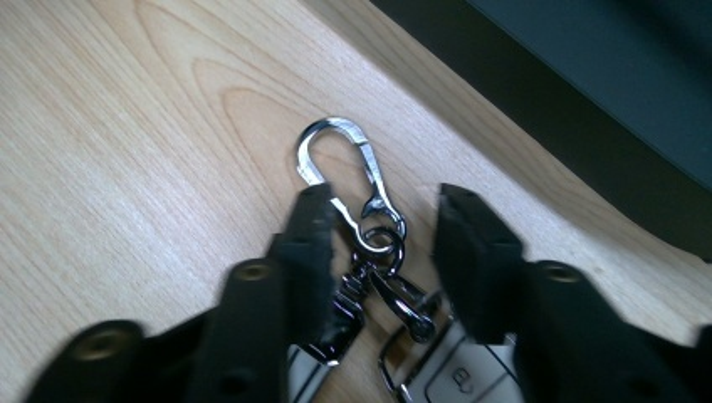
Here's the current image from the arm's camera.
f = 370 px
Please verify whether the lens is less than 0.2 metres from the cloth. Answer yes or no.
no cloth visible
Could you work out the distance between the spot at (x=220, y=89) and the spot at (x=39, y=198), in metres? Number only.
0.066
